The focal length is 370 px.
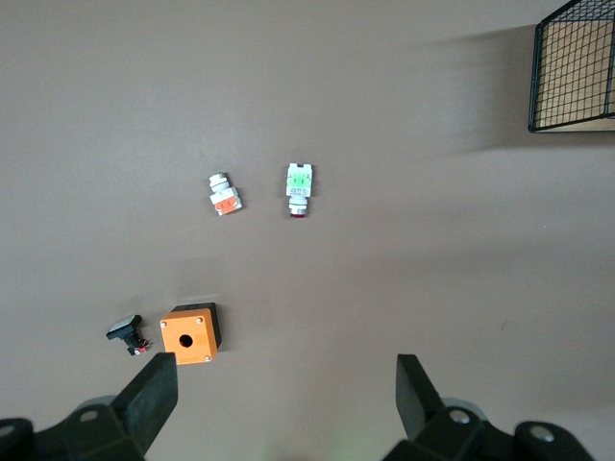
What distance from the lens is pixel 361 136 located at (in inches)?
23.01

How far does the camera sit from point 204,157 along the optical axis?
1.950 ft

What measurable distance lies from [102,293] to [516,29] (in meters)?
0.787

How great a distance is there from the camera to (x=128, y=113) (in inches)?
23.04

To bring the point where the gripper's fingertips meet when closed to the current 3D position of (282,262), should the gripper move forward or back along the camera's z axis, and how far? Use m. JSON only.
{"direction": "forward", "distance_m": 0.456}

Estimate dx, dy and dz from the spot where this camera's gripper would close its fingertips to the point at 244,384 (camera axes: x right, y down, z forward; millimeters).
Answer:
(-107, 204, 495)

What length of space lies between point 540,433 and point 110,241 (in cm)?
65.8

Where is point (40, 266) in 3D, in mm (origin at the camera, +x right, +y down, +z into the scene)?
(-460, 54, 629)

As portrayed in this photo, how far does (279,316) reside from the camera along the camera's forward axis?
63.6 centimetres

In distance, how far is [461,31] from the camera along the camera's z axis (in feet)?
1.824

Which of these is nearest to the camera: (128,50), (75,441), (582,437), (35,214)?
(75,441)

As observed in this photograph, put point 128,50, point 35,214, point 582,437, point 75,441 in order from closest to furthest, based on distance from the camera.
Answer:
1. point 75,441
2. point 128,50
3. point 35,214
4. point 582,437

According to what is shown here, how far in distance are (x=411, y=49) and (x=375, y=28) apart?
0.209 ft

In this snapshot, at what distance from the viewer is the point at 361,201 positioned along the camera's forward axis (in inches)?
23.66

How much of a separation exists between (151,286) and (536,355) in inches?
26.49

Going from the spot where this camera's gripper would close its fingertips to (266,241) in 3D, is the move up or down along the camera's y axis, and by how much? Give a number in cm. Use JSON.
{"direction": "up", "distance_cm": 5.1}

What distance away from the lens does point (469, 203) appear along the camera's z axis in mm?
598

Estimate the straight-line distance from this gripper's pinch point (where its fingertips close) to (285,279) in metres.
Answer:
0.462

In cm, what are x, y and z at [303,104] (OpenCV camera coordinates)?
(-1.1, -20.3, 57.8)

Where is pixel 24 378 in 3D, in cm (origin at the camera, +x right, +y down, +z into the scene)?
(-51.4, 26.0, 66.4)

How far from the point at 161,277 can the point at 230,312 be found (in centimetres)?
13.0

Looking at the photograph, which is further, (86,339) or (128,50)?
(86,339)

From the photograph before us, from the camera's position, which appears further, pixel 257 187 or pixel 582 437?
pixel 582 437

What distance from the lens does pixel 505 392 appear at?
2.134 ft

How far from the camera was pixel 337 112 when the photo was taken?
0.579 meters

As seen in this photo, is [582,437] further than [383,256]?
Yes

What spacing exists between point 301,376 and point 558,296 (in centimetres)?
45.8
